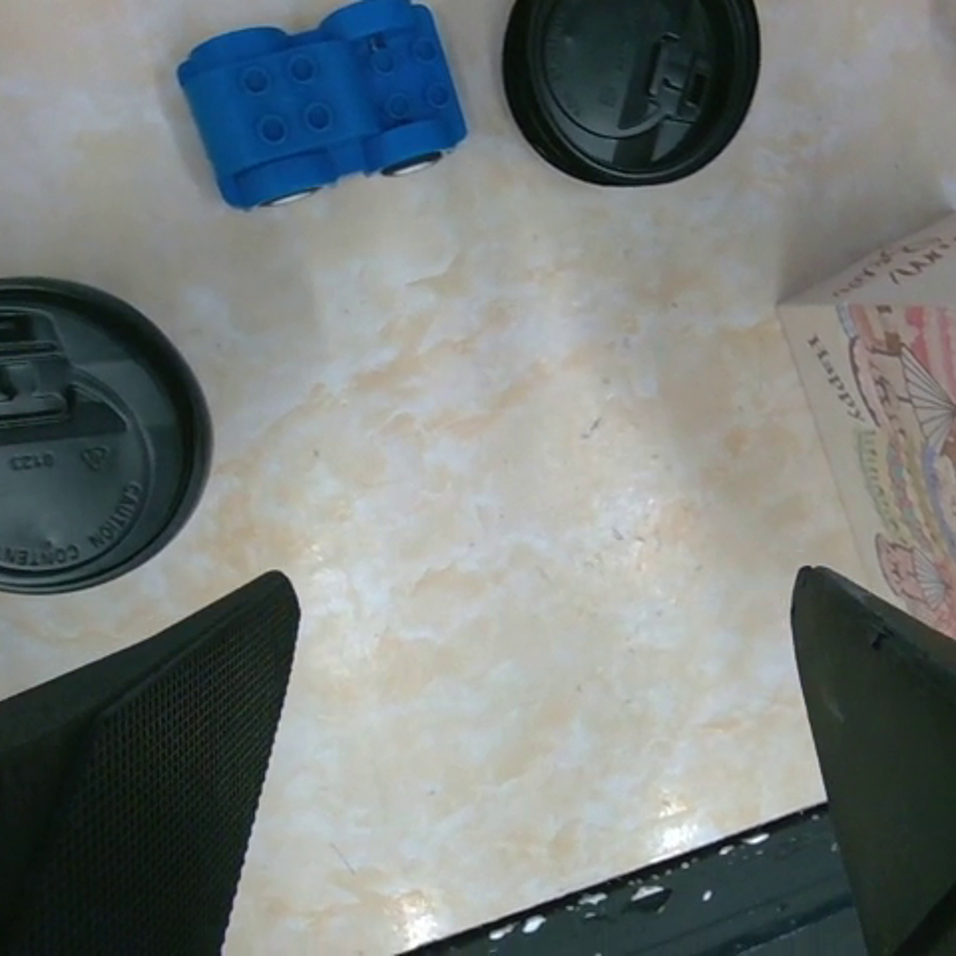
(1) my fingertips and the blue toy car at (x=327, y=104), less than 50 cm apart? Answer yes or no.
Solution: Yes
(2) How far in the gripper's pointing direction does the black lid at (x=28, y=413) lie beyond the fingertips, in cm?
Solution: 8.1
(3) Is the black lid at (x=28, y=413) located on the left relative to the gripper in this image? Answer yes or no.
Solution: Yes
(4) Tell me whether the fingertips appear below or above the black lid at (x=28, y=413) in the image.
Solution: Below
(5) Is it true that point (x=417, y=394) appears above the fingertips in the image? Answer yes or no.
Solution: Yes
